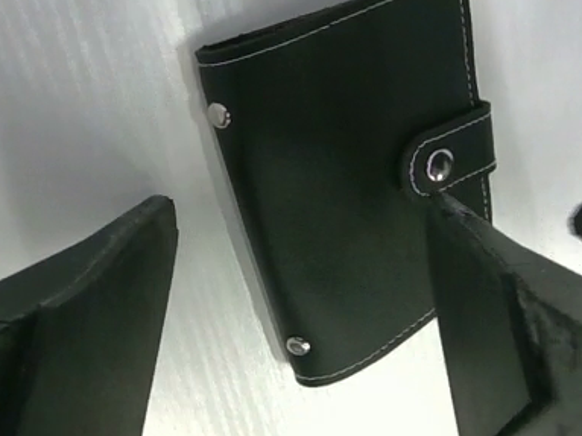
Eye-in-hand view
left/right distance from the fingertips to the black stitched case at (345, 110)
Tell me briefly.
About 12 mm right.
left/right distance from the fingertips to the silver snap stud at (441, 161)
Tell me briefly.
About 41 mm right.
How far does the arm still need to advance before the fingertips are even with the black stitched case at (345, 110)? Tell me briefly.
Roughly 23 mm ahead of the tips.
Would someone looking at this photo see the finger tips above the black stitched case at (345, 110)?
No.
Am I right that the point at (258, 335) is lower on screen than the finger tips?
Yes.
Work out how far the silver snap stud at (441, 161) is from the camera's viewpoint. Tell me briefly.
Looks like 170 mm.
